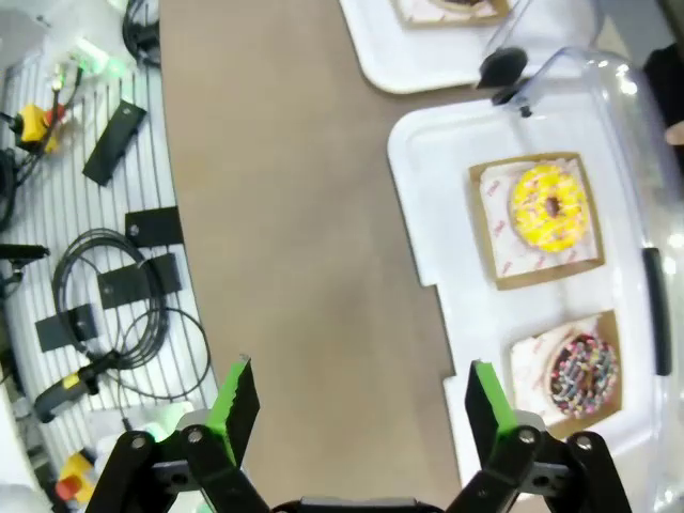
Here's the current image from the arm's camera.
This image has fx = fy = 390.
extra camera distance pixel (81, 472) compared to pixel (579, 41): 5.3 inches
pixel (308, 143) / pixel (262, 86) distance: 3.8 inches
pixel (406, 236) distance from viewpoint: 15.9 inches
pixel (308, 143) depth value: 16.2 inches
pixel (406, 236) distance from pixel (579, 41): 14.0 inches
